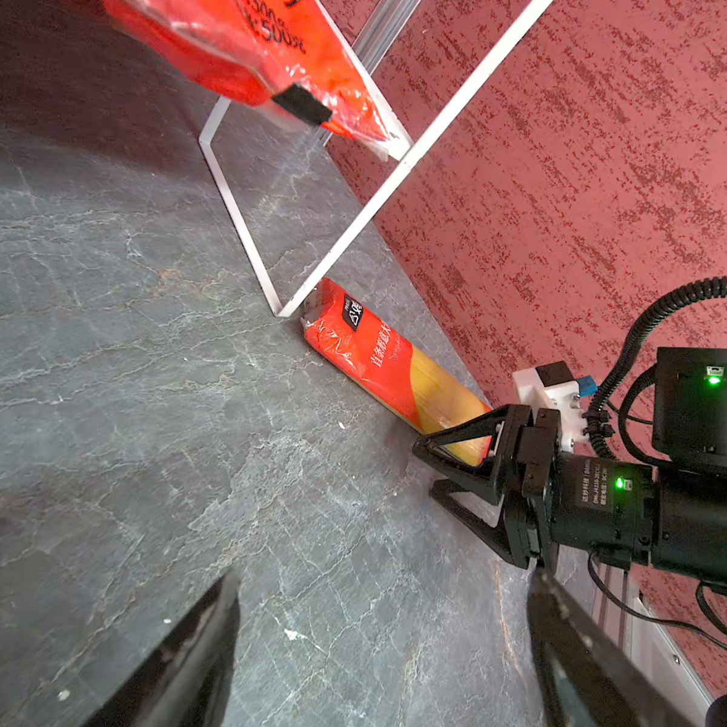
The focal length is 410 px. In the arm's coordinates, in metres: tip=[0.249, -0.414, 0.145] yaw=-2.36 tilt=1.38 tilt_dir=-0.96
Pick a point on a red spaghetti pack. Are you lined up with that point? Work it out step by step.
Red spaghetti pack: at (264, 51)
Where the gripper would land if lowered vertically: (155, 710)
Error right in the picture ≈ -0.080 m, after correcting for the viewing angle (in raw pixels, the point is right of the landing spot)
Error up in the picture ≈ 0.097 m
Picture right, in the arm's axes = (cos(yaw), sin(yaw)) = (cos(-2.36), sin(-2.36)) = (-0.710, -0.704)
Picture up, in the arm's axes = (-sin(yaw), cos(yaw)) = (0.704, -0.710)
Move = error right × picture right + error up × picture up = -0.080 × (-0.710, -0.704) + 0.097 × (0.704, -0.710) = (0.125, -0.013) m
New position = tip + move = (0.249, -0.414) + (0.125, -0.013) = (0.374, -0.427) m
Distance to move = √(0.125² + (-0.013)²) = 0.126 m
Lined up (within 0.02 m)? 0.126 ≥ 0.02, so no
